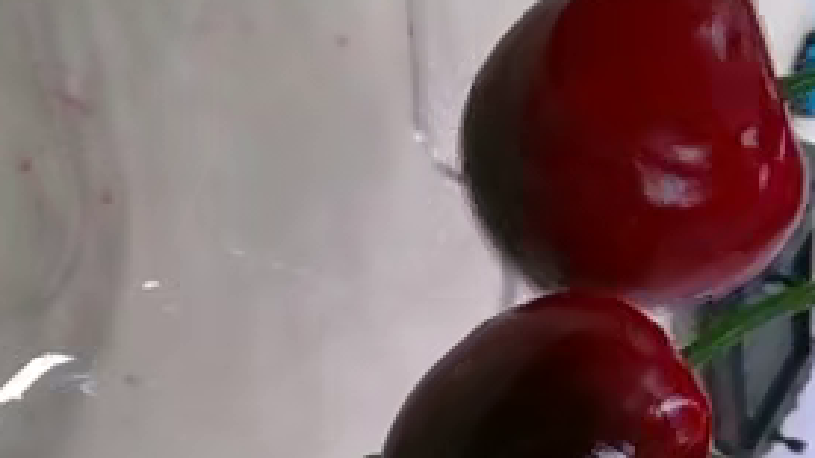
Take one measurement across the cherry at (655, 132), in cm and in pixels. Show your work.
Physical size ≈ 2.7 cm
Edges: (472, 189), (779, 95)
Apparent size = sqrt((779 - 472)^2 + (189 - 95)^2) = 321 px
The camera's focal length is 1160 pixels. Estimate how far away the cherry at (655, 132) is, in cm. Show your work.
Depth = focal length * physical size / apparent size = 1160 * 2.7 / 321 = 9.8 cm
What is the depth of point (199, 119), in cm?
22.2
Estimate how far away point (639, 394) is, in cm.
8.9
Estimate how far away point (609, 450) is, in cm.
8.8
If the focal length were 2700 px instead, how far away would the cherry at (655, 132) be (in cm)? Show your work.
Depth = focal length * physical size / apparent size = 2700 * 2.7 / 321 = 22.7 cm
